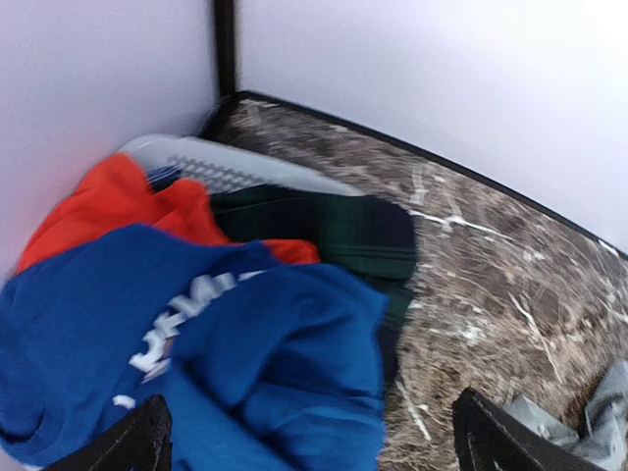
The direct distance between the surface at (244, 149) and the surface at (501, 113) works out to 0.37 metres.
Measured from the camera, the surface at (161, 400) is 0.09 metres away.
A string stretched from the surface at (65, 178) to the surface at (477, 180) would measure 0.54 metres.
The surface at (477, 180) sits 0.48 metres from the camera.
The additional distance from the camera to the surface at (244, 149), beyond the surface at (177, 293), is 0.24 metres.
